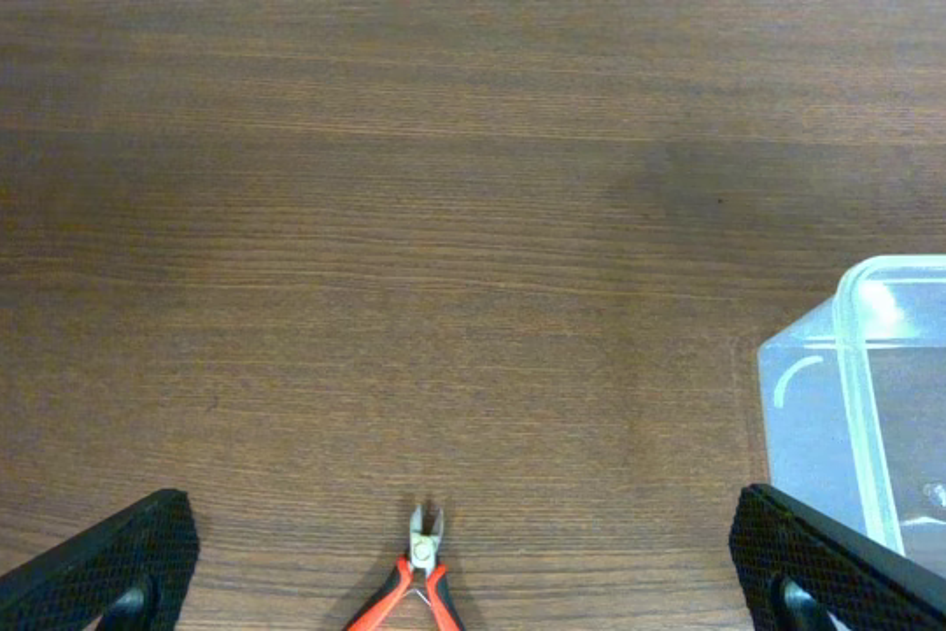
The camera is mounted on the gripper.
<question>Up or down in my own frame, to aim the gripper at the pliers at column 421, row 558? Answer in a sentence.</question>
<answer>To aim directly at the pliers at column 421, row 558, the end effector must shift, in its own frame, down.</answer>
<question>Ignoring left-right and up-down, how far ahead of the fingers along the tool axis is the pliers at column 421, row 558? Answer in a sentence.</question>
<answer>The along-axis distance from the fingertips to the pliers at column 421, row 558 works out to 12.7 cm.</answer>
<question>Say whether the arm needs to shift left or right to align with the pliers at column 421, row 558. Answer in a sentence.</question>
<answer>The pliers at column 421, row 558 is positioned to the gripper's left.</answer>
